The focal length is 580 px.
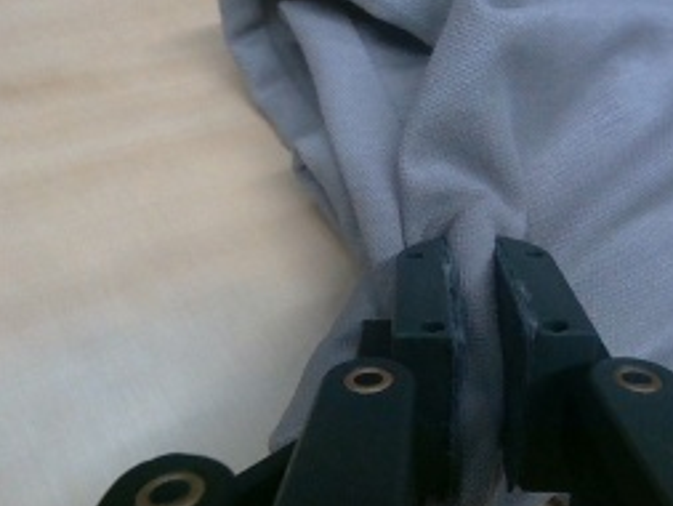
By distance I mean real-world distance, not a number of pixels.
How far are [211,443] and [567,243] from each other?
0.07m

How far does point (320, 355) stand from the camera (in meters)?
0.10

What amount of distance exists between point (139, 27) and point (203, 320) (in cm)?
8.8

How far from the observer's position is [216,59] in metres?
0.16

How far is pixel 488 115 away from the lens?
10.1cm

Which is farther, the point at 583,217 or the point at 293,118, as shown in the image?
the point at 293,118

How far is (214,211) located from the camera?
0.432 feet

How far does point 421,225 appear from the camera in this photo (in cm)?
10.1

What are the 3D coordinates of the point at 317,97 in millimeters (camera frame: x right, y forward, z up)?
(-3, 122, 32)

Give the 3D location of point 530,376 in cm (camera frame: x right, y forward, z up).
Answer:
(2.5, 7.2, -1.6)

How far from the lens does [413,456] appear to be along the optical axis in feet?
0.20

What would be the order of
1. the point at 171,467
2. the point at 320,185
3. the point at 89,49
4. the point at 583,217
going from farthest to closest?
the point at 89,49 > the point at 320,185 > the point at 583,217 > the point at 171,467

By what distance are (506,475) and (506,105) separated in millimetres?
65

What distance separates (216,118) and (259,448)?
0.264ft

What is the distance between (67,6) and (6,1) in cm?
1.5

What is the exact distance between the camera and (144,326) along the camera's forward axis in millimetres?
118

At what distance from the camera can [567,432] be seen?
0.07 meters

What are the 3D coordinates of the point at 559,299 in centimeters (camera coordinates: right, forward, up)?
(3.1, 7.7, -0.6)

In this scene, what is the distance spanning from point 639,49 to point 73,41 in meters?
0.14

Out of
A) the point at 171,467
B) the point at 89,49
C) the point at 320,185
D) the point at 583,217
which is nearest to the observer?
the point at 171,467

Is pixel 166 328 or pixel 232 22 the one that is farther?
pixel 232 22

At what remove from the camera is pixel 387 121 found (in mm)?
118

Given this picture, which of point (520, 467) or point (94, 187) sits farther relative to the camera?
point (94, 187)
